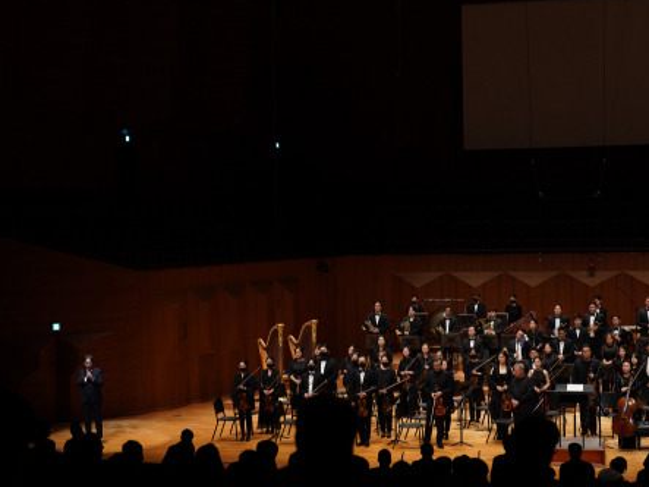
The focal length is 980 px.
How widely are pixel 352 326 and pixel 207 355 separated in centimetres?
467

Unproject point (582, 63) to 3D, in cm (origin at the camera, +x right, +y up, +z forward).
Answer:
(557, 388, 2128)

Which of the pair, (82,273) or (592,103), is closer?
(82,273)

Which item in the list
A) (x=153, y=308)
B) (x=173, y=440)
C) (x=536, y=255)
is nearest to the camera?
(x=173, y=440)

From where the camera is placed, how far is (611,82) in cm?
2116

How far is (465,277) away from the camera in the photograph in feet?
71.4

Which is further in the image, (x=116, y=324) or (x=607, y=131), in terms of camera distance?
(x=607, y=131)

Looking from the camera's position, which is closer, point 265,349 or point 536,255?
point 265,349

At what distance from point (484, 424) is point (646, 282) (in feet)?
22.7

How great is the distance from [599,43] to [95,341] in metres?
12.3

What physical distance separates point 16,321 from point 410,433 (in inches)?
261

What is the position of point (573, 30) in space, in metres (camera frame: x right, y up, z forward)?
(5.36, 4.59, 21.23)

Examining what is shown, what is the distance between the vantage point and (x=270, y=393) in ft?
49.0

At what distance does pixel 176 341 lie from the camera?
17.8m

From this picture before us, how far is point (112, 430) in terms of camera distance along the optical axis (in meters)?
15.7

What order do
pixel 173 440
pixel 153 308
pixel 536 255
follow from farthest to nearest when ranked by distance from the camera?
pixel 536 255
pixel 153 308
pixel 173 440

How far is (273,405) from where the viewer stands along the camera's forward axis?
1488 cm

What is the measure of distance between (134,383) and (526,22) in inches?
454

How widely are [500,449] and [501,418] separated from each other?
2.12ft

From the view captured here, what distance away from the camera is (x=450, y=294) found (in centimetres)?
2192

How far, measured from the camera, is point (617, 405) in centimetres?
1352

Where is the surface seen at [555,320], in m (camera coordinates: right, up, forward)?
(4.27, -1.42, 18.07)

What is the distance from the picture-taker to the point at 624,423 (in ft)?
43.6
